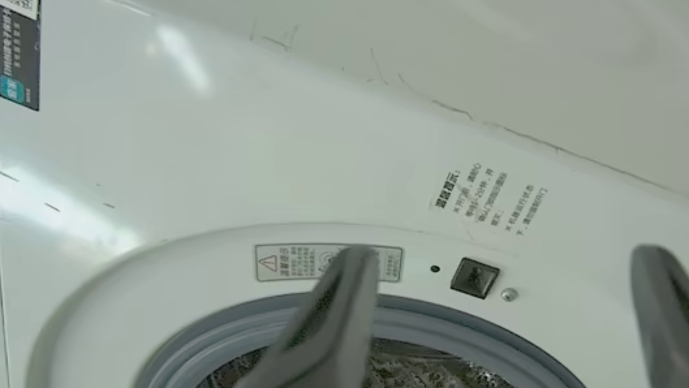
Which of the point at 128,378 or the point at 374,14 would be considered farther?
the point at 128,378

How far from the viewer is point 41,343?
435mm

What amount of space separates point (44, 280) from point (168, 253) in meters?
0.07

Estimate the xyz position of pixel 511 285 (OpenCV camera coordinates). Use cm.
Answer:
(9.2, 5.1, 34.9)

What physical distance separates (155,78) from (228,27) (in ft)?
0.14

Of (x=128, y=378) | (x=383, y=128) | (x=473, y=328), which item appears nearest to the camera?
(x=383, y=128)

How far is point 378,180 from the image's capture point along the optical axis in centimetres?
30.7

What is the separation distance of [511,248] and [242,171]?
0.13 metres

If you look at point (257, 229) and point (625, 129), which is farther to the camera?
point (257, 229)

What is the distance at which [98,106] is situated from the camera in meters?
0.32

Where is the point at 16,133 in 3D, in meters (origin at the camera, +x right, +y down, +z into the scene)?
(-0.150, -0.028, 0.342)

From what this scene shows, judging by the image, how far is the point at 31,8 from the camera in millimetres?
302

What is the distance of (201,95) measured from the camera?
0.30 metres

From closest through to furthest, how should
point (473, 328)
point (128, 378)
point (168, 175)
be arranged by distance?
1. point (168, 175)
2. point (473, 328)
3. point (128, 378)

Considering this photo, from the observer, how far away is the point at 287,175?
1.039 ft

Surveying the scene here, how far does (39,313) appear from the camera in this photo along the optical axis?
0.41 metres

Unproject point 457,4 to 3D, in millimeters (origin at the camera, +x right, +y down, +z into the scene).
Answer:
(69, -117, 399)

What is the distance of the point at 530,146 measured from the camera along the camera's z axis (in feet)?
0.92

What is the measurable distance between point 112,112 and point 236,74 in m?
0.06

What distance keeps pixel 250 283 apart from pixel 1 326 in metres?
0.16

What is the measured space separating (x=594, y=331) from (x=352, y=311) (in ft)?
0.99

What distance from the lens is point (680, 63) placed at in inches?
18.39

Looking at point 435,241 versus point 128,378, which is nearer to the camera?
point 435,241
